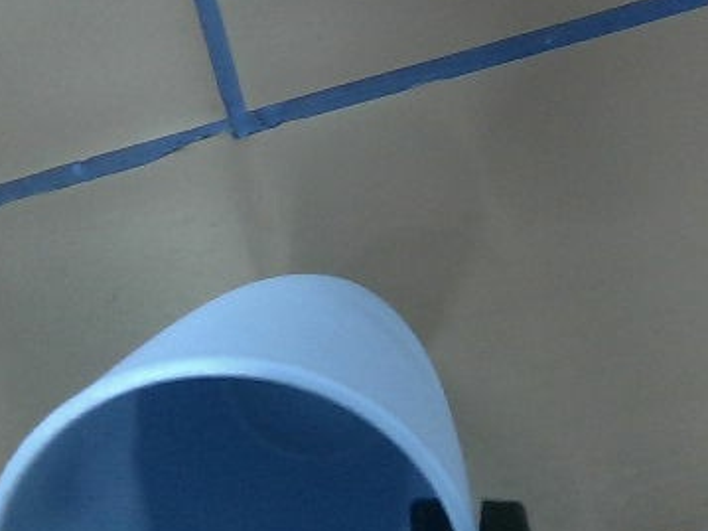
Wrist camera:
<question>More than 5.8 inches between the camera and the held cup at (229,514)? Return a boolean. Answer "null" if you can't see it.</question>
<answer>true</answer>
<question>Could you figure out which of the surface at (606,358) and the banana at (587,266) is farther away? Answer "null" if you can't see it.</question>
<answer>null</answer>
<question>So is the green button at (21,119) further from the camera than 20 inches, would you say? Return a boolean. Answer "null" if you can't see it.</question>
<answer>null</answer>
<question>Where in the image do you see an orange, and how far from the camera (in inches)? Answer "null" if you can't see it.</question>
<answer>null</answer>
